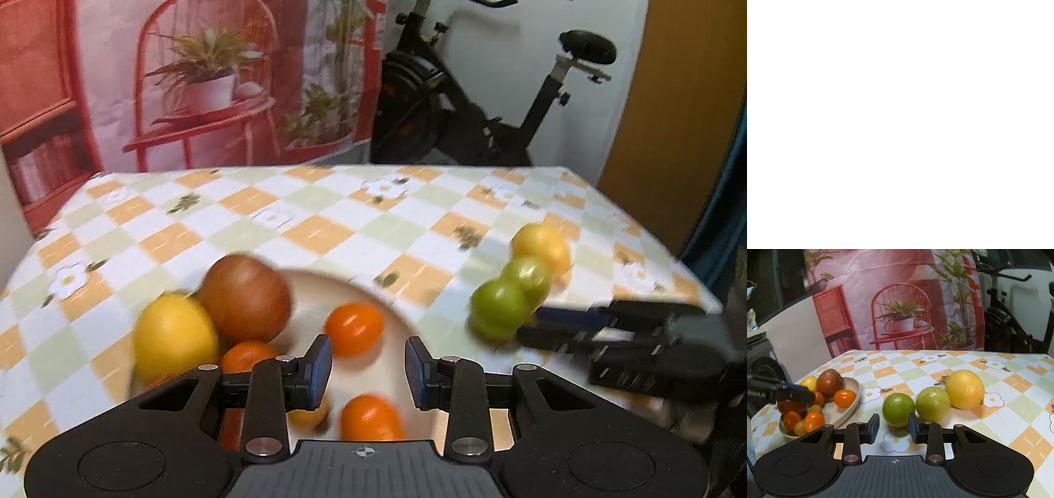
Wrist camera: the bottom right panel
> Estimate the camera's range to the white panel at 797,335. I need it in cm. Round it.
It's about 102 cm away.
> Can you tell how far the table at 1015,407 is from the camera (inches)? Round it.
Looks like 6 in.
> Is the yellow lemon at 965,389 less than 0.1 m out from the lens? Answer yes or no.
No
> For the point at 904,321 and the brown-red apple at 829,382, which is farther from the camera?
Looks like the point at 904,321.
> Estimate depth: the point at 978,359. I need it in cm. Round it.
I'd estimate 32 cm.
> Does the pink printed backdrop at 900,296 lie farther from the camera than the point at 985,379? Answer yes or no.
Yes
